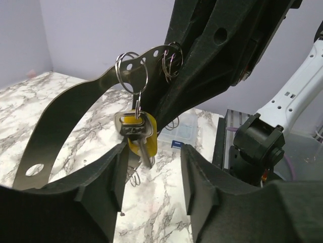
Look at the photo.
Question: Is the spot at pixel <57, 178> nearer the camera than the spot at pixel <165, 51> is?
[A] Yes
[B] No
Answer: [B] No

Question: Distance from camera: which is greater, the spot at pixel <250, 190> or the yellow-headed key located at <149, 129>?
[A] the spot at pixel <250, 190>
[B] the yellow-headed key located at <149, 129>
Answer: [B] the yellow-headed key located at <149, 129>

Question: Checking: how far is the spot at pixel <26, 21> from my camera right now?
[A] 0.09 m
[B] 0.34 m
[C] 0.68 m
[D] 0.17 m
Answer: [C] 0.68 m

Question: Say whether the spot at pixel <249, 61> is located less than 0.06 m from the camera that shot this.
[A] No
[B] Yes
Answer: [A] No

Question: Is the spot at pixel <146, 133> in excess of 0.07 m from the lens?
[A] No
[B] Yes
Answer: [B] Yes

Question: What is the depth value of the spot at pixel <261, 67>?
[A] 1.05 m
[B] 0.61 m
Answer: [B] 0.61 m

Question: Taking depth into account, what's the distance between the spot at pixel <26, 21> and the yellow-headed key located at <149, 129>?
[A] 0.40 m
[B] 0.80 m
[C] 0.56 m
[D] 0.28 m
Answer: [B] 0.80 m

